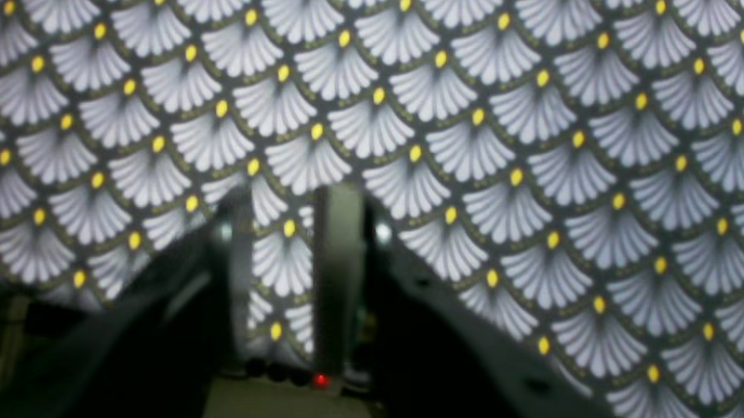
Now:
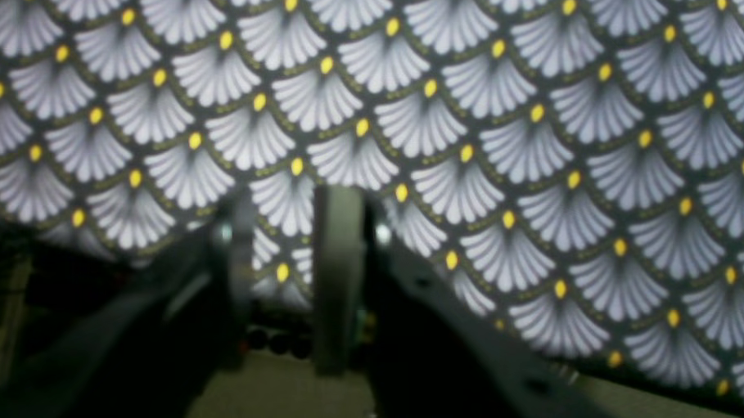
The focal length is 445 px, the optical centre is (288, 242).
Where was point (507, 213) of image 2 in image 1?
[491, 272]
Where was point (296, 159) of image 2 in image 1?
[288, 221]
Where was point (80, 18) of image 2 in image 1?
[85, 88]
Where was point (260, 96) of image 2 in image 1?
[254, 161]
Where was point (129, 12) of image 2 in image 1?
[131, 83]
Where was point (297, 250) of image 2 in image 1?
[290, 310]
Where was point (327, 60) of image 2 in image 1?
[317, 126]
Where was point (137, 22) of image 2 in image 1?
[138, 92]
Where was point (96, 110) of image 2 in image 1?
[98, 175]
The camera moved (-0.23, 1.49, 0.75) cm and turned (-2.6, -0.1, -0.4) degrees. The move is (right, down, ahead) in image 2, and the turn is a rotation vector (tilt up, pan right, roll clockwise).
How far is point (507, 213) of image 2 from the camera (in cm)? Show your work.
In image 1: (491, 272)
Lens distortion: small
Corrected for the turn = (491, 272) rotated by (2.6, 0.1, 0.4) degrees = (491, 253)
Parallax in y = 253 - 213 = 40 px
Pixels from centre = 253 - 242 = 11 px
Depth = (focal length · move down - pixels from centre · move ahead) / parallax = (445 · 1.49 - 11 · 0.75) / 40 = (663.05 - 8.25) / 40 = 654.8 / 40 = 16.4 cm
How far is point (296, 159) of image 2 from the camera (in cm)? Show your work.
In image 1: (288, 221)
Lens distortion: small
Corrected for the turn = (288, 221) rotated by (2.6, 0.1, 0.4) degrees = (289, 201)
Parallax in y = 201 - 159 = 42 px
Pixels from centre = 201 - 242 = -41 px
Depth = (focal length · move down - pixels from centre · move ahead) / parallax = (445 · 1.49 - (-41) · 0.75) / 42 = (663.05 - (-30.75)) / 42 = 693.8 / 42 = 16.5 cm
